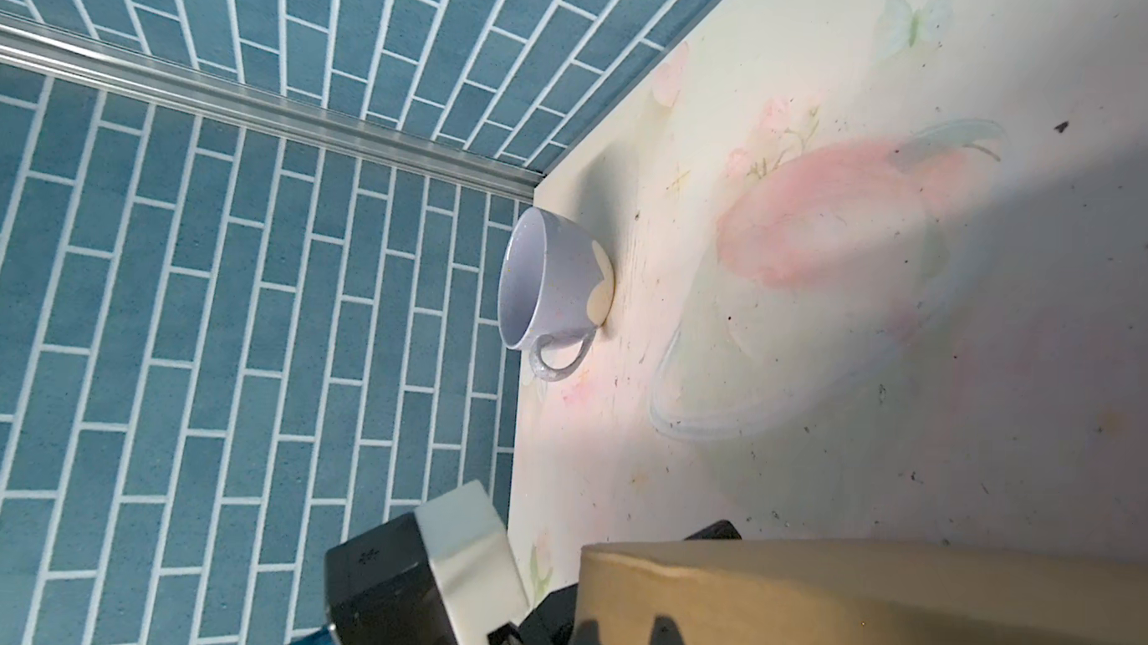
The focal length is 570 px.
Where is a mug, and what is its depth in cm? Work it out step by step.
Position in the image: (556, 287)
Opposite edges: (529, 364), (576, 224)
Span in the image = √((576 − 529)² + (364 − 224)²) = 148 px
Real span ≈ 11.9 cm
Distance from the camera = focal length × real span / span in the image = 570 × 11.9 / 148 = 45.8 cm
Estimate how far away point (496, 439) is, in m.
0.739
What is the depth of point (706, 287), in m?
0.393
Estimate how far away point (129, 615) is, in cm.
53.7
